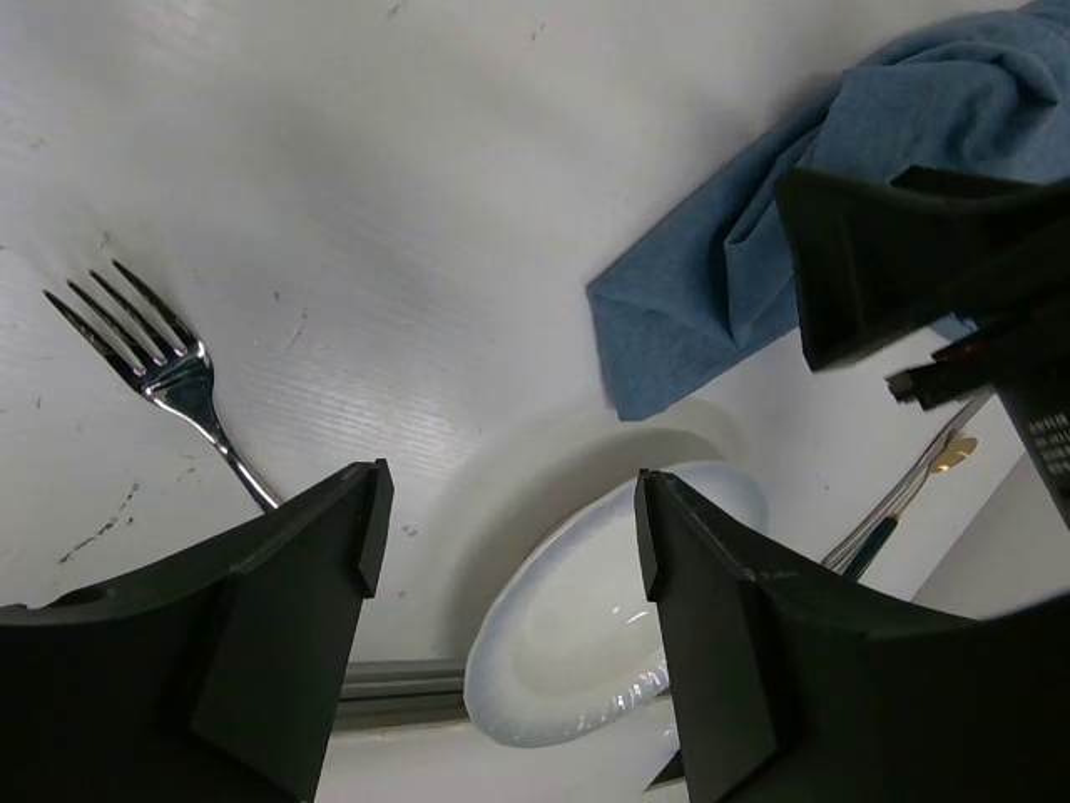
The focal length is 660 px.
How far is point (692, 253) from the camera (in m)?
0.303
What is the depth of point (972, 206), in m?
0.176
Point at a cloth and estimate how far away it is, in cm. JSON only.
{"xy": [967, 96], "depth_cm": 28.3}
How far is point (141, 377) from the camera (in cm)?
21.3
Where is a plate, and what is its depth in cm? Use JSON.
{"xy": [565, 656], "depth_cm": 41.9}
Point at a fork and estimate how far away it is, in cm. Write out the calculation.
Position in the image: (173, 375)
Endpoints: (155, 404), (208, 354)
Size in the image = sqrt((208 - 155)**2 + (404 - 354)**2) = 73 px
Physical size ~ 2.4 cm
Distance from the camera = focal length * physical size / size in the image = 660 * 2.4 / 73 = 21.7 cm
